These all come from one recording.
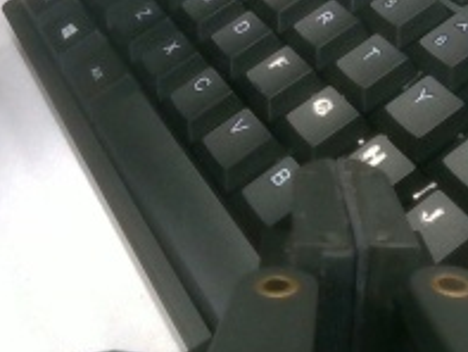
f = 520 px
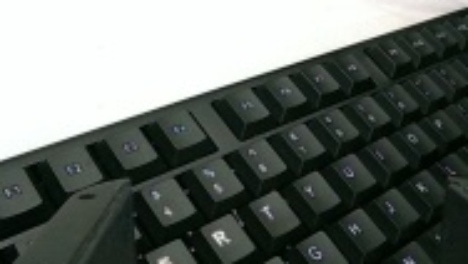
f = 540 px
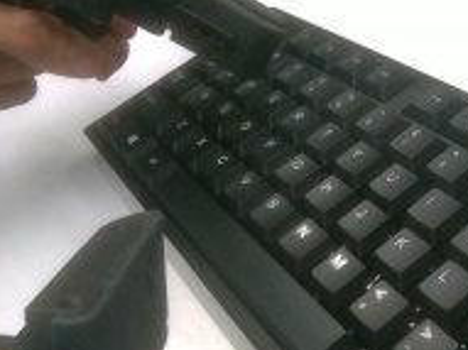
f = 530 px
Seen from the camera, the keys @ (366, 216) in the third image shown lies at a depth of 7.0 inches.
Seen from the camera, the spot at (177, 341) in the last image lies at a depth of 7.6 inches.
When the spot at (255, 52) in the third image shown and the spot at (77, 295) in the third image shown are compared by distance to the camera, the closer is the spot at (77, 295) in the third image shown.
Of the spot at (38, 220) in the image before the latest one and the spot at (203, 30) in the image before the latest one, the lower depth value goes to the spot at (38, 220) in the image before the latest one.
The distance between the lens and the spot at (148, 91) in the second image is 8.7 inches.
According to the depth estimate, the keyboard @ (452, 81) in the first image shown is 4.7 inches from the camera.
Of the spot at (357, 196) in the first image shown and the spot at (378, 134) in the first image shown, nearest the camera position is the spot at (357, 196) in the first image shown.
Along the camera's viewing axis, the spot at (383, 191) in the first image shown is 3.3 inches out.
